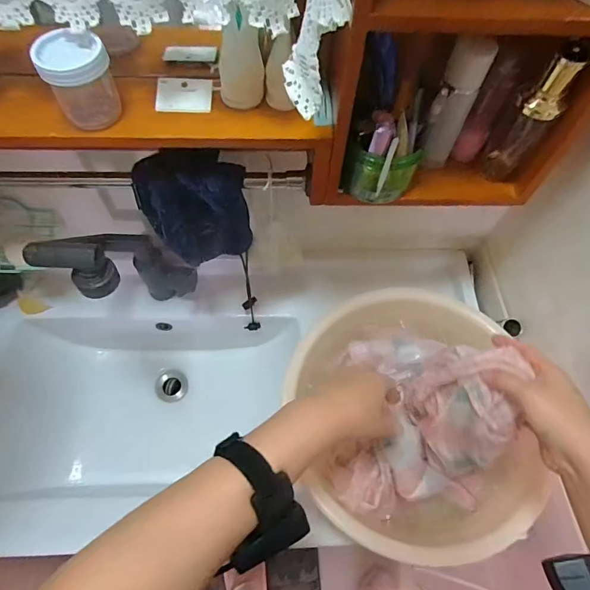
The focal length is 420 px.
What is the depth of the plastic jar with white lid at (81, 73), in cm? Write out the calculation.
Edge pixels: (55, 29), (105, 129)
Physical size ≈ 10.0 cm
Size in pixels = √((105 − 55)² + (129 − 29)²) = 112 px
Depth = focal length × physical size / size in pixels = 420 × 10.0 / 112 = 37.5 cm
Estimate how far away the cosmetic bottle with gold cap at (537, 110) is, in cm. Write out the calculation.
Edge pixels: (589, 40), (485, 172)
Physical size ≈ 17.6 cm
Size in pixels = √((589 − 485)² + (172 − 40)²) = 168 px
Depth = focal length × physical size / size in pixels = 420 × 17.6 / 168 = 44.0 cm
